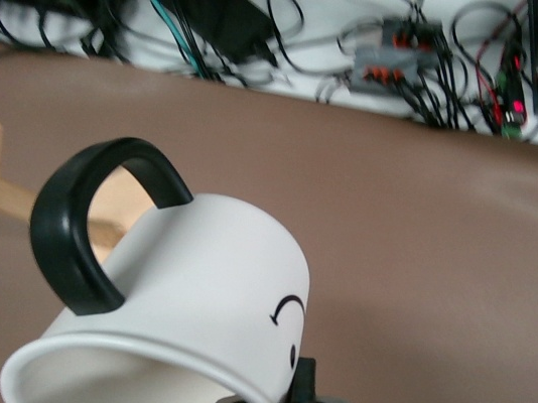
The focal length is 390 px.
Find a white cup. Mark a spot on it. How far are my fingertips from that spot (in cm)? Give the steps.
Where the fingertips would meet: at (287, 393), depth ≈ 16.4 cm
White cup: at (209, 274), depth ≈ 12.7 cm
Forward = object depth − fingertip depth = 12.7 − 16.4 = -3.7 cm
Right of the fingertips ≈ -2.3 cm
Down from the fingertips ≈ -5.3 cm
Distance = √(forward² + right² + down²) = √((-3.7)² + (-2.3)² + (-5.3)²) = 6.9 cm
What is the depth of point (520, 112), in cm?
59.0
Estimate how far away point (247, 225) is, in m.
0.15
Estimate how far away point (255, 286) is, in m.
0.14
